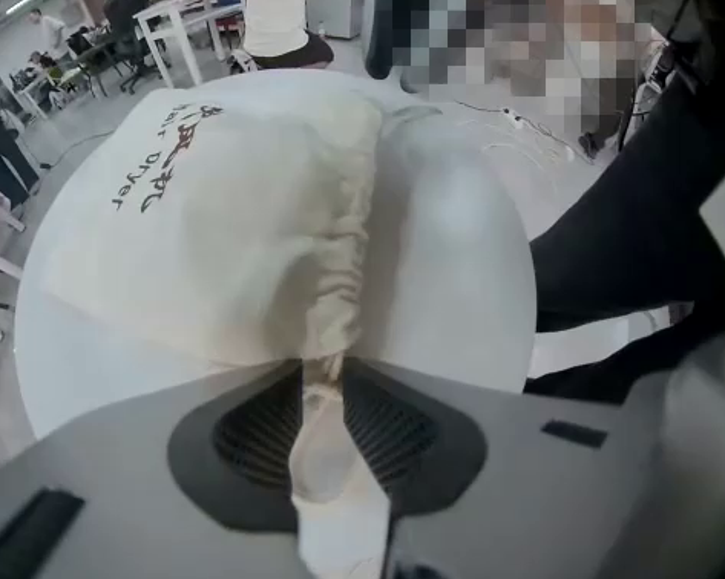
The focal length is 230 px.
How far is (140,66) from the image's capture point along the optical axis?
1007 millimetres

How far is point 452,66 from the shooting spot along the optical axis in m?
1.491

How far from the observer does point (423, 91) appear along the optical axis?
135.5 cm

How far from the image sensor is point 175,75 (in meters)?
1.198

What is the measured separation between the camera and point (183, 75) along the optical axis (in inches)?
47.28

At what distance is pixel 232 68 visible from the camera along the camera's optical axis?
84.4cm

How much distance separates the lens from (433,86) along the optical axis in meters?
1.405

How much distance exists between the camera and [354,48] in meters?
1.577

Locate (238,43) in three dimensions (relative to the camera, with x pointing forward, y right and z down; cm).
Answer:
(145.8, -130.7, -279.5)

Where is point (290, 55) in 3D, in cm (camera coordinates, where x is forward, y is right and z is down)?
(83.3, -34.5, -128.6)

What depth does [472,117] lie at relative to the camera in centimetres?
131.2

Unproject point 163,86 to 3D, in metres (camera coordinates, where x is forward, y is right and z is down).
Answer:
(1.131, -1.835, -1.892)
